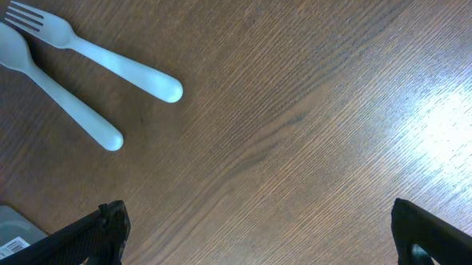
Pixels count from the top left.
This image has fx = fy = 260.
Which side of the fork located at (158, 84) would you tap to send it away from the middle of the picture, left or right?

right

Consider two statements: the pale plastic spoon located at (17, 61) is to the right of the fork located at (158, 84), and the pale plastic spoon located at (17, 61) is to the left of the fork located at (158, 84). Which statement fails, the first claim or the second claim?

the first claim

